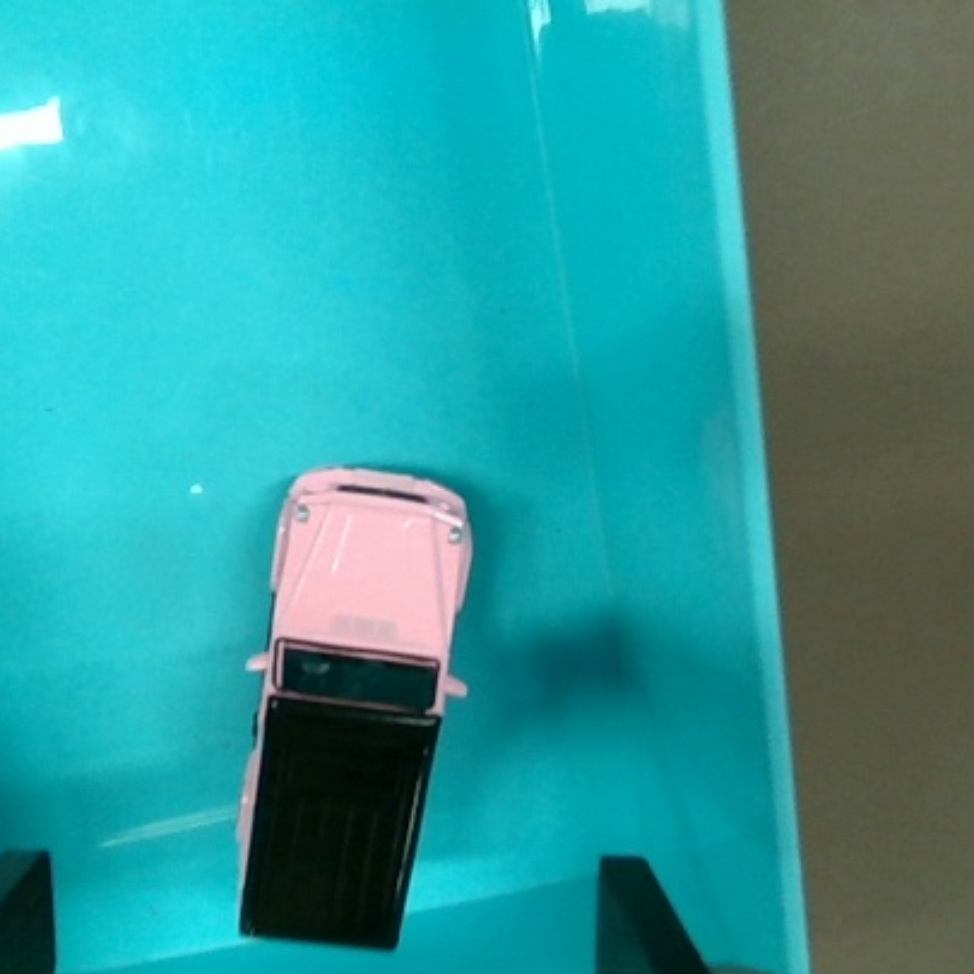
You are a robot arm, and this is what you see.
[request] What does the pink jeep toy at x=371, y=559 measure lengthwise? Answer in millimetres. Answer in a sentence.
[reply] Measured end to end, the pink jeep toy at x=371, y=559 is approximately 123 millimetres.
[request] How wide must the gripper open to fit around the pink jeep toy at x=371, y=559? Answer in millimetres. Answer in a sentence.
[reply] A grasp on the pink jeep toy at x=371, y=559 requires a jaw opening of about 44 millimetres.
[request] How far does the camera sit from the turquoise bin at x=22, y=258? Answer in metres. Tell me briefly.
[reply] The depth of the turquoise bin at x=22, y=258 is 0.244 metres.
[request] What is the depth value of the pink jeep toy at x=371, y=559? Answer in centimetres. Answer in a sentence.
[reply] The pink jeep toy at x=371, y=559 has a depth from the camera of 23.5 centimetres.
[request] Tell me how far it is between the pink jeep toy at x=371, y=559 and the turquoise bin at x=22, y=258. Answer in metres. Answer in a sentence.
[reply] The distance of the pink jeep toy at x=371, y=559 from the turquoise bin at x=22, y=258 is about 0.122 metres.
